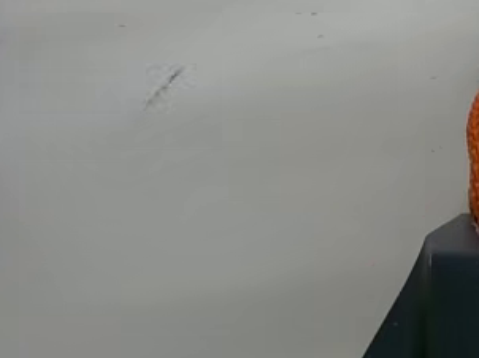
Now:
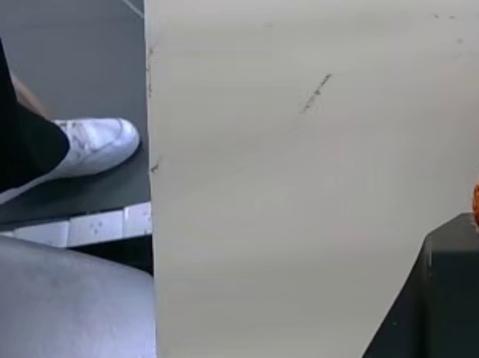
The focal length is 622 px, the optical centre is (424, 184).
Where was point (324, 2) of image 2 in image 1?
out of view
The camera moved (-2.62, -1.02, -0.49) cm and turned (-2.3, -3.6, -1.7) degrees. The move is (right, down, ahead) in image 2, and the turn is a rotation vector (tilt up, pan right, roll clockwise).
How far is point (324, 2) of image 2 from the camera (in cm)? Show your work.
Match in image 1: out of view, so can't triangulate
Depth ≈ 17.9 cm
